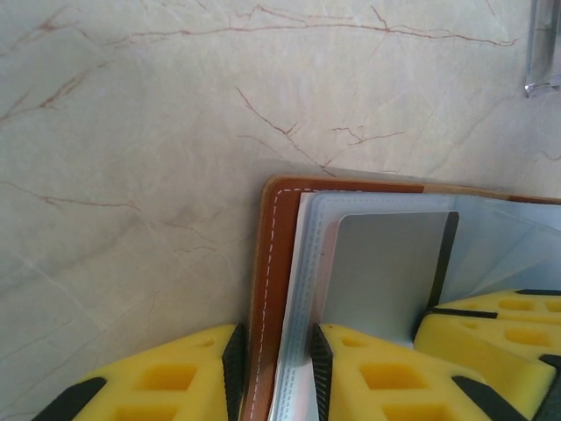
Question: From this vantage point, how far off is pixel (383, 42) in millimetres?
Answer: 90

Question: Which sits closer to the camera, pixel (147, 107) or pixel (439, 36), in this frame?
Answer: pixel (147, 107)

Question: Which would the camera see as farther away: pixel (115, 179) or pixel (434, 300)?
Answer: pixel (434, 300)

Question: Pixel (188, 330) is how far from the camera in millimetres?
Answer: 84

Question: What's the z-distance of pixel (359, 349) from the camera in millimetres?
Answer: 73

